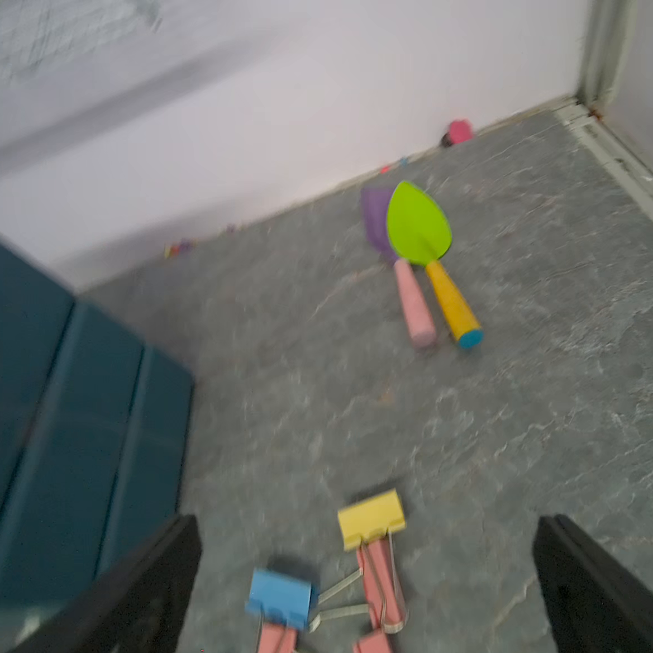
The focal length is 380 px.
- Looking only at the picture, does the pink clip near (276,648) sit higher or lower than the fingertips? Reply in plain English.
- In the picture, the pink clip near (276,648) appears lower than the fingertips.
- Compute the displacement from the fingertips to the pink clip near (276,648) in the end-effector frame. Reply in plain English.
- That's 63 millimeters to the left, 227 millimeters down and 83 millimeters forward.
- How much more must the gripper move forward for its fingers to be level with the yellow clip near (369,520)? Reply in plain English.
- Something like 138 millimeters.
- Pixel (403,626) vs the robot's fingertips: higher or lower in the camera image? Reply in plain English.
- Pixel (403,626) is lower in the camera image.
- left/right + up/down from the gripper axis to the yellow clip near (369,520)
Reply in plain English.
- The alignment correction needed for the yellow clip near (369,520) in the tool frame is 4 millimeters to the right and 171 millimeters down.
